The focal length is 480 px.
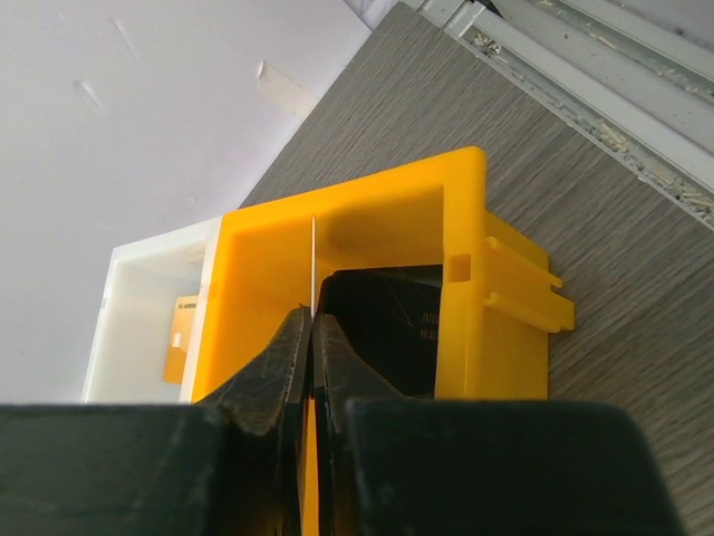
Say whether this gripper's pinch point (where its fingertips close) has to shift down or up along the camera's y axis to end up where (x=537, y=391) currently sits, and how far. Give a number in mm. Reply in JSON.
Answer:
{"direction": "down", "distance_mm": 25}

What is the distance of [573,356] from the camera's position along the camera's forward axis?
0.588 feet

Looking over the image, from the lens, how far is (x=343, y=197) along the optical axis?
0.564 feet

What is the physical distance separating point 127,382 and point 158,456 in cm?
27.5

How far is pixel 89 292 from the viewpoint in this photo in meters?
0.36

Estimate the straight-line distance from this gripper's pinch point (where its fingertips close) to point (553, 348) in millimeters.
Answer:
95

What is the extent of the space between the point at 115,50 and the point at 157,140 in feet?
0.20

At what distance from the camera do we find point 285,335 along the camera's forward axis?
11.9 cm

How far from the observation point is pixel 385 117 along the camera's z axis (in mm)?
276

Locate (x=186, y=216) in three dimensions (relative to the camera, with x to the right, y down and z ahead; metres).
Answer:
(-0.127, -0.039, 0.349)

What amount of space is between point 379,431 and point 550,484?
0.036 ft

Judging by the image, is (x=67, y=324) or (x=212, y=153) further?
(x=67, y=324)

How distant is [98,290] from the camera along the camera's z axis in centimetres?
36.2

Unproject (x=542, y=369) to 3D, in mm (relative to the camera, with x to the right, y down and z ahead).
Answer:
(65, 36, 175)

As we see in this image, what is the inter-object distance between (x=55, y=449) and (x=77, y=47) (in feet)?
0.92

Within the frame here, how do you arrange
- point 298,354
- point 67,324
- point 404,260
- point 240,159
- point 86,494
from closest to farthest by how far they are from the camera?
point 86,494
point 298,354
point 404,260
point 240,159
point 67,324

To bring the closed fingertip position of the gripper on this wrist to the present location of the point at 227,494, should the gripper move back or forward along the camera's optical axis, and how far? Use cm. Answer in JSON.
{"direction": "back", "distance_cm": 11.2}

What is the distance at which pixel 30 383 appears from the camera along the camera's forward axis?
1.319 ft

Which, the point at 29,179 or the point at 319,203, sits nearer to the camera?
the point at 319,203

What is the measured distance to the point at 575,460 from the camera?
0.106ft

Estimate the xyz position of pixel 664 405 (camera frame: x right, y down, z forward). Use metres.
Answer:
(0.097, 0.043, 0.159)

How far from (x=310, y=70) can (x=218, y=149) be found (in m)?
0.08

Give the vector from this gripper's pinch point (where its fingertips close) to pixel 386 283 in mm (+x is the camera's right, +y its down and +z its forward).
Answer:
(26, -11, 49)

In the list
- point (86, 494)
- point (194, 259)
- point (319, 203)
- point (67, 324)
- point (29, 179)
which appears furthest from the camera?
point (67, 324)

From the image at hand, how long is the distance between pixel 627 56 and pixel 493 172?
0.07 metres

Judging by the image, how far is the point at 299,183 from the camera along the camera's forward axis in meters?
0.31
